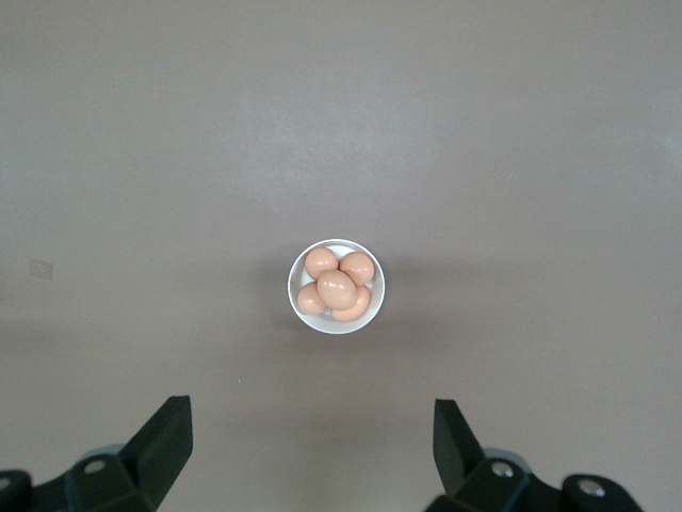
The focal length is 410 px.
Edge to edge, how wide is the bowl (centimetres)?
11.9 centimetres
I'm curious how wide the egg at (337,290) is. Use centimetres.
4.5 centimetres
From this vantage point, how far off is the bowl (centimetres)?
51.5 centimetres
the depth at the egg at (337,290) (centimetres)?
48.6 centimetres
